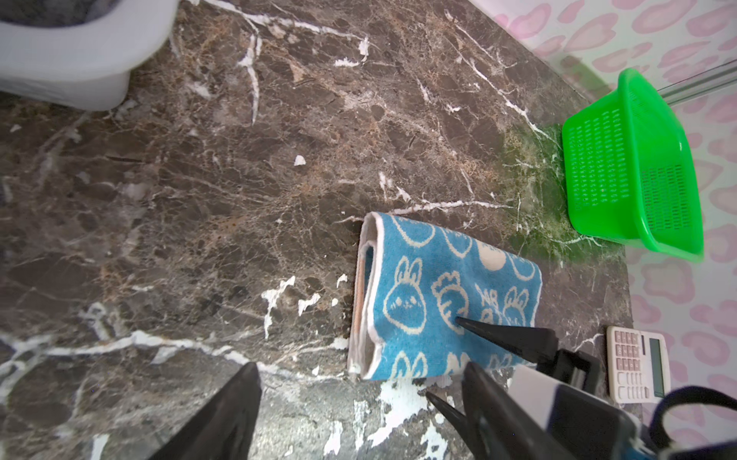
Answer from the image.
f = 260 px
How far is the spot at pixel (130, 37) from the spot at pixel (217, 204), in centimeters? around 11.2 centimeters
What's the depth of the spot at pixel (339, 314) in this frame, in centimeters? around 22.0 centimeters
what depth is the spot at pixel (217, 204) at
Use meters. around 0.184 meters
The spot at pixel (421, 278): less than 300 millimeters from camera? yep
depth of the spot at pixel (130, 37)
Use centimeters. around 8.4 centimeters
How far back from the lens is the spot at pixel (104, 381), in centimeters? around 14.6 centimeters
